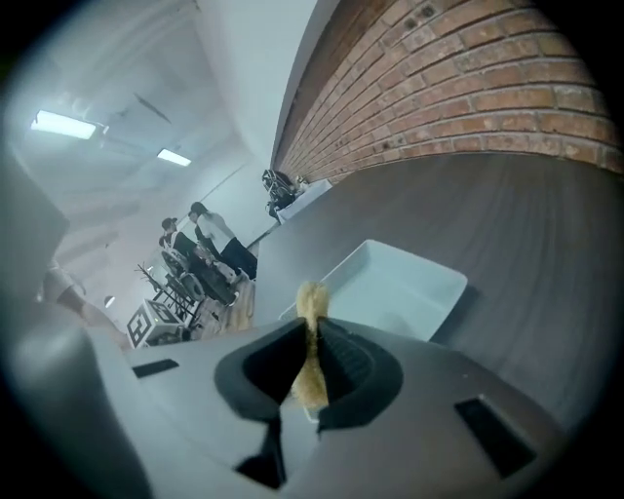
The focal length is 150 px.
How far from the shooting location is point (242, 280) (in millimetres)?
2760

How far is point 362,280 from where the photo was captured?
0.23 meters

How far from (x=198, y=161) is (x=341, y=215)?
4683 millimetres

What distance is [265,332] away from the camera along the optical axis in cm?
8.0

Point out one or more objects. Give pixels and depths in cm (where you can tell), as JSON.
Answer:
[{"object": "brick wall", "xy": [458, 88]}, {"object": "pan", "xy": [400, 287], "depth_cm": 18.0}, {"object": "sponge", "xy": [313, 321], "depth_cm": 10.3}]

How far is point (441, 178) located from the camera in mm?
289

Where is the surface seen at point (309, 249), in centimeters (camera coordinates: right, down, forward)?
(-0.2, 1.2, 42.2)

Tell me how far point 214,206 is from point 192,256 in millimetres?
2341

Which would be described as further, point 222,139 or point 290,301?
point 222,139

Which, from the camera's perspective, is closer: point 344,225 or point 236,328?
point 344,225

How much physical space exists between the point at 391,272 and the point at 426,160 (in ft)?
1.70

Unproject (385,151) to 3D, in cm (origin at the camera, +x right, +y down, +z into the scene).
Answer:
(37.0, -46.5, 60.3)

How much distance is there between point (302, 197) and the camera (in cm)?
134.8

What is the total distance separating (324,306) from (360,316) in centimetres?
10.1

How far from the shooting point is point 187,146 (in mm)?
2306

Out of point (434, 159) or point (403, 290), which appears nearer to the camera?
point (403, 290)

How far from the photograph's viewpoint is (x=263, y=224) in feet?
13.45

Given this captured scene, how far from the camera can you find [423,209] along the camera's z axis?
260 mm
